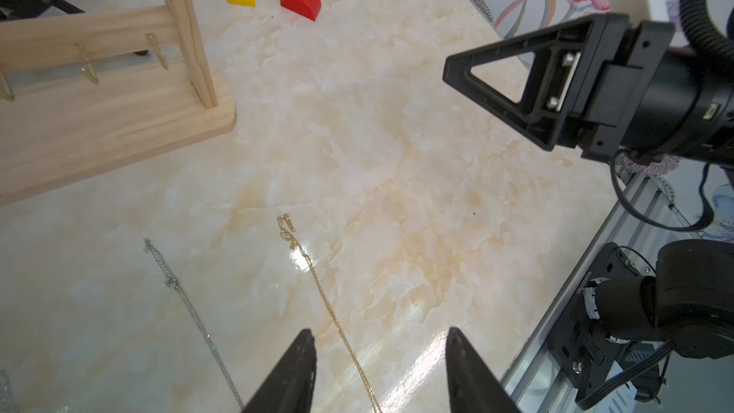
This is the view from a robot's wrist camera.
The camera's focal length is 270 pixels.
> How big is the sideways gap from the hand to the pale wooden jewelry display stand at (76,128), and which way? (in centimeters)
25 centimeters left
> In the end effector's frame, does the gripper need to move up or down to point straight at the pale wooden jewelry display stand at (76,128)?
up
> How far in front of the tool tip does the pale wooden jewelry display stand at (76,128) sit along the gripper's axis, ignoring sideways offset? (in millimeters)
approx. 159 millimeters
